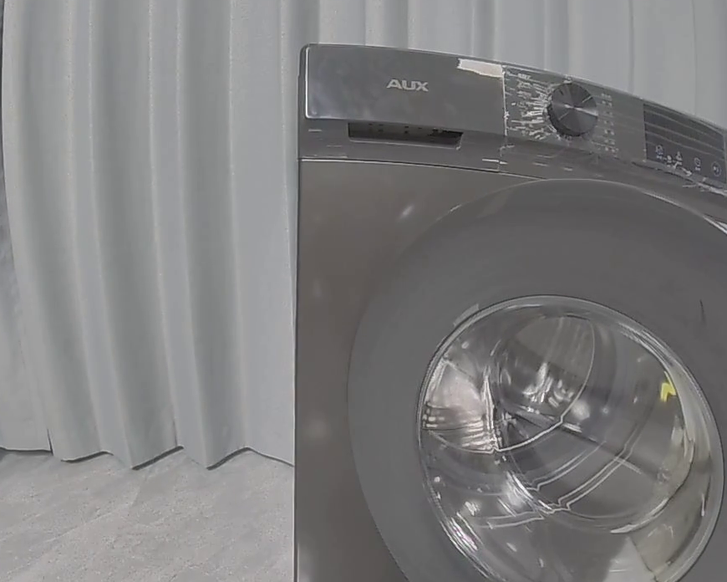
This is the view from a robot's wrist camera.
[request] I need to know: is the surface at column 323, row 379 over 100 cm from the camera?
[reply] No.
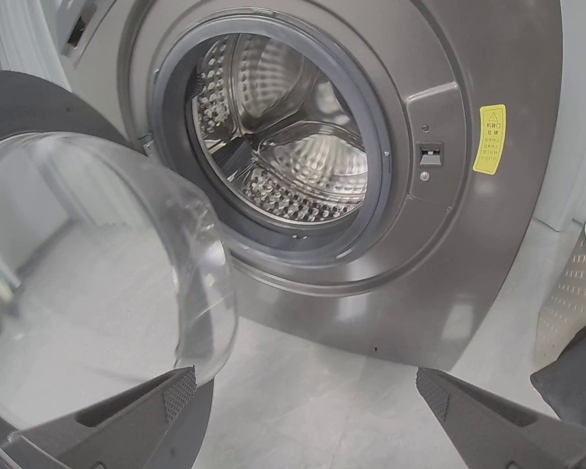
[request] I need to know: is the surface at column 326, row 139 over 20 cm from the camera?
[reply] Yes.
